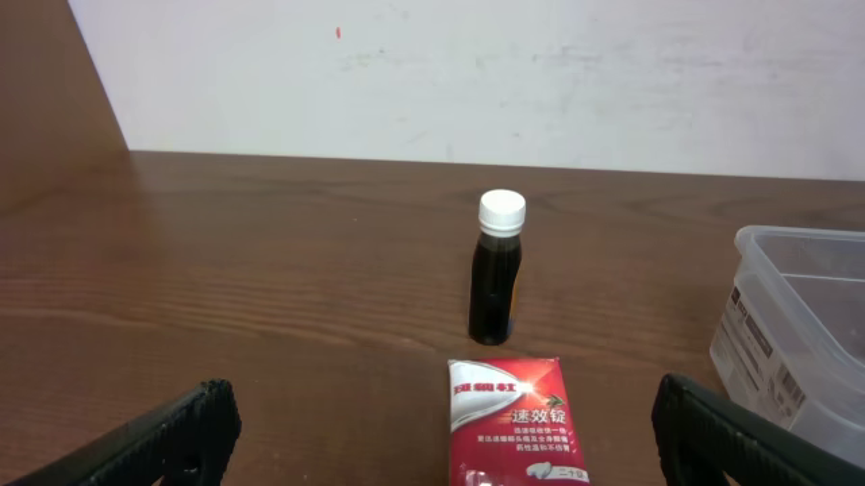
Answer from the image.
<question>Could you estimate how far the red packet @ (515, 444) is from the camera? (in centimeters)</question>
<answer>22 centimeters</answer>
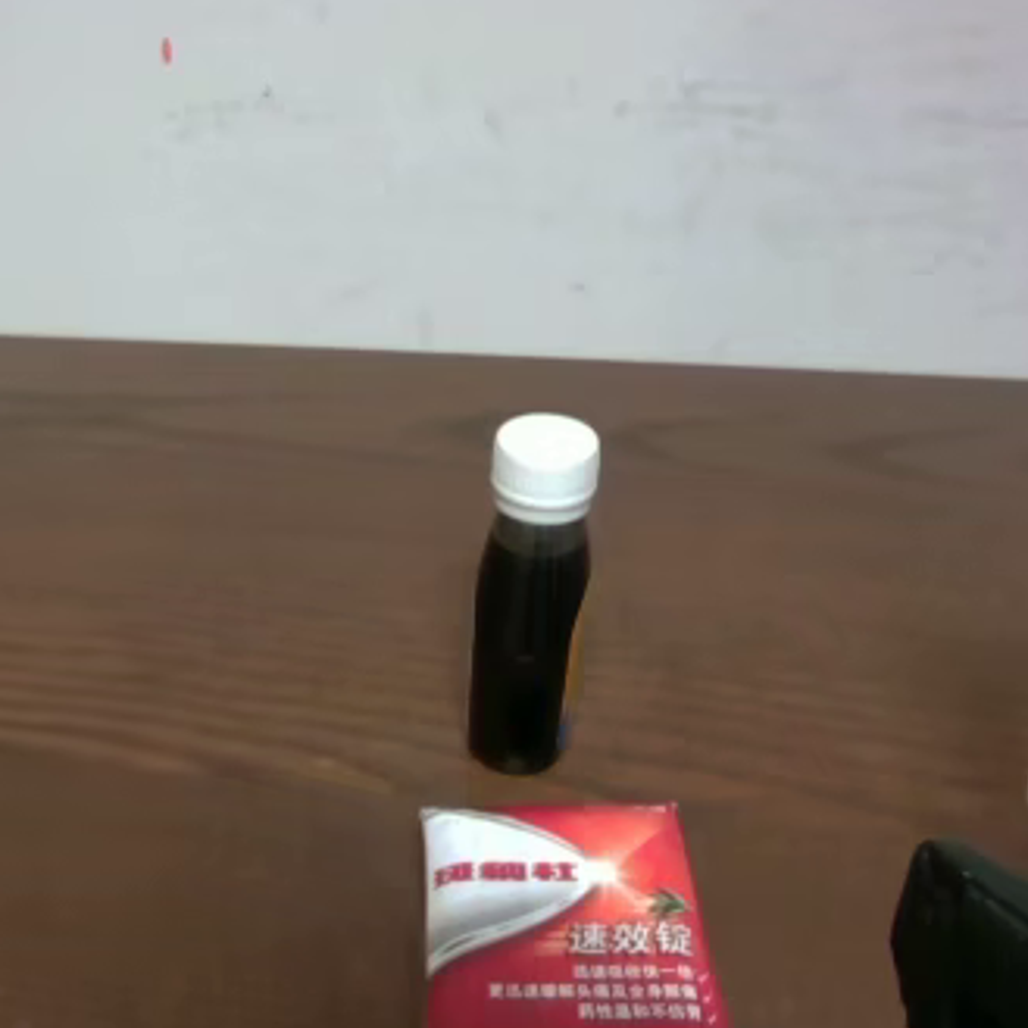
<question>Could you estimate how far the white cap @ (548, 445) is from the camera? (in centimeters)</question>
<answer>28 centimeters</answer>
